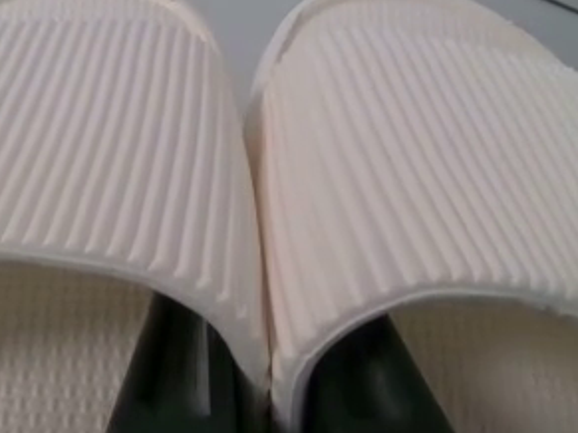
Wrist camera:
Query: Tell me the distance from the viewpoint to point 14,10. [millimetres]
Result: 163 millimetres, roughly.
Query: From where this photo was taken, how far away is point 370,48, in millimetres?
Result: 143 millimetres.
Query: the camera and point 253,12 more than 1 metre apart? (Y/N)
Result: N.
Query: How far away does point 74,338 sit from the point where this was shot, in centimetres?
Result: Somewhere near 11.9 centimetres.
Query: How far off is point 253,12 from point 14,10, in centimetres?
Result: Roughly 26.8 centimetres.
